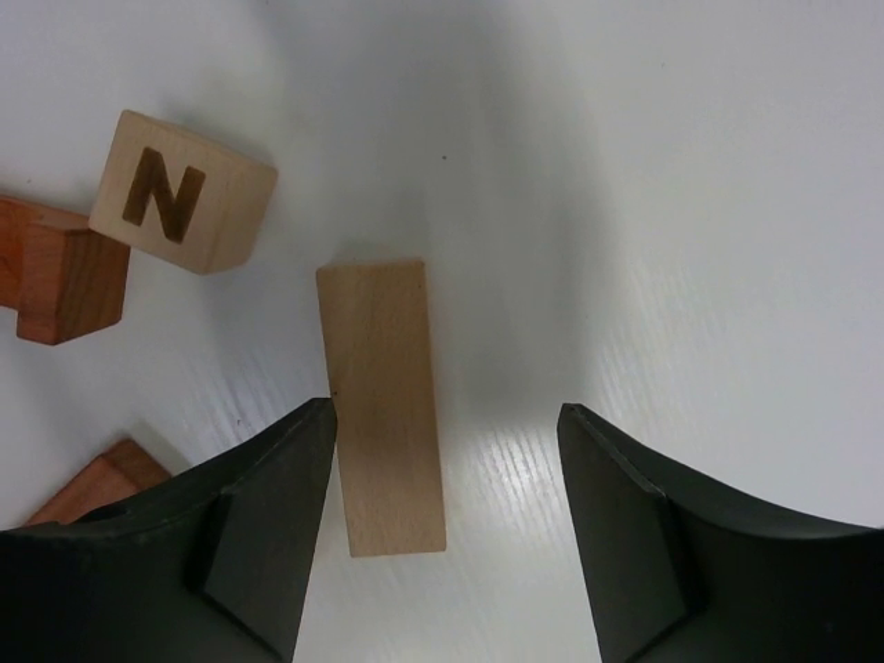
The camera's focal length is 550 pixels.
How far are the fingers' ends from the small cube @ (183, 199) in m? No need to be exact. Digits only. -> 0.08
